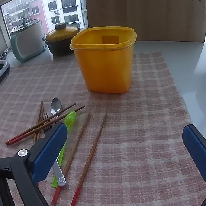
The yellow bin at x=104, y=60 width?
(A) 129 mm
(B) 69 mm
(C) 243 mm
(A)
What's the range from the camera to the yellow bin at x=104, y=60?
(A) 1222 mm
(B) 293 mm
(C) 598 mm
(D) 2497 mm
(B)
